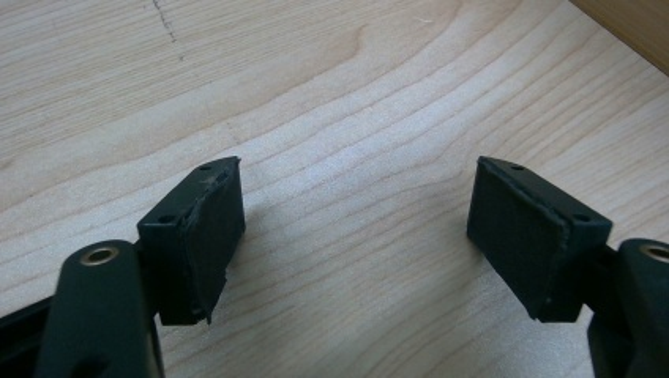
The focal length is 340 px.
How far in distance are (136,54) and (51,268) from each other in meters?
0.084

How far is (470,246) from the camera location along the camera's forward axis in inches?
4.00

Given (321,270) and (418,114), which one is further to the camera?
(418,114)

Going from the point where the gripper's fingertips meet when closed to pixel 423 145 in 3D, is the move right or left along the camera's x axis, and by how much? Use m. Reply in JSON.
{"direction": "right", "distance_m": 0.020}

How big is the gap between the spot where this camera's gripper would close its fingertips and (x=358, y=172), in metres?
0.008

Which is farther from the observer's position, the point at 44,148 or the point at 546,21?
the point at 546,21

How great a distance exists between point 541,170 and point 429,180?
0.038 metres

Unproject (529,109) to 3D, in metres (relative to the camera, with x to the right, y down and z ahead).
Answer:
(0.071, -0.029, 0.124)

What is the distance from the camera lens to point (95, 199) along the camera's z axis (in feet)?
0.347

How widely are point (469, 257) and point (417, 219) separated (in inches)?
0.72

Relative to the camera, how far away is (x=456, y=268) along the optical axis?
9.8 cm

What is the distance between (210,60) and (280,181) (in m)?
0.060

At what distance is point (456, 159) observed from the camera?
11.4 cm

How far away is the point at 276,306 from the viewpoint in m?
0.093

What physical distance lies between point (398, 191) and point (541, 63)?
8.3 cm

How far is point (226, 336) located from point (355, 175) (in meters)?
0.060

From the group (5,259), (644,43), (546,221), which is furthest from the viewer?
(644,43)

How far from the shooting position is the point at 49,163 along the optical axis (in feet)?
0.365

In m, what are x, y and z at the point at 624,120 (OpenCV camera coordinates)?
(0.105, -0.025, 0.123)

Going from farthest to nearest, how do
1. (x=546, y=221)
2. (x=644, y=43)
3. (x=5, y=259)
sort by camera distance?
(x=644, y=43) → (x=5, y=259) → (x=546, y=221)

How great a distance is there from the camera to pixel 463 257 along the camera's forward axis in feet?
0.328

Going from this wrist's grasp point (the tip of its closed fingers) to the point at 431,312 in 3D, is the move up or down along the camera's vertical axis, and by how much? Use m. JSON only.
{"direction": "down", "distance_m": 0.032}

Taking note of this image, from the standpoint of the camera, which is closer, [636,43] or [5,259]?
[5,259]

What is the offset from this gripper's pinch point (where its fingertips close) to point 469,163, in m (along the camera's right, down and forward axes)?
(0.035, -0.011, 0.002)

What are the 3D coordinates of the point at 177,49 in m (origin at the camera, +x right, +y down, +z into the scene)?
(-0.062, -0.055, 0.134)

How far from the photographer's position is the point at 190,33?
138 millimetres

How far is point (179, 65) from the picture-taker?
130 mm
